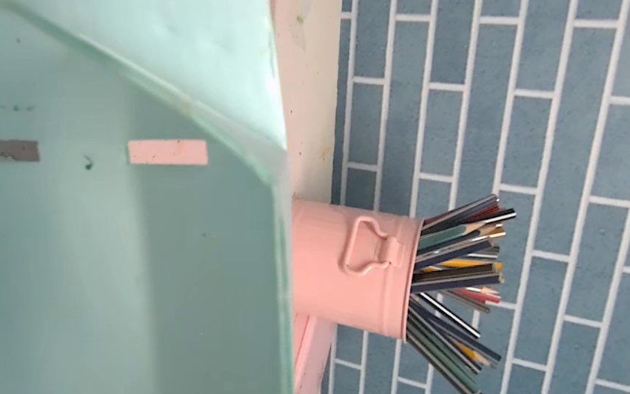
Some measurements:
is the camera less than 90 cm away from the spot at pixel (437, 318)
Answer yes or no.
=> yes
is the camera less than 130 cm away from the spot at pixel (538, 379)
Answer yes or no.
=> yes
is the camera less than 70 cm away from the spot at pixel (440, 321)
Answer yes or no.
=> yes
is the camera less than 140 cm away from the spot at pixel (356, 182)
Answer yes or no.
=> yes
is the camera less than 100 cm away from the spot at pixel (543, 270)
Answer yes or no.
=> yes
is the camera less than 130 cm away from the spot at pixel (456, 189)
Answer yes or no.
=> yes
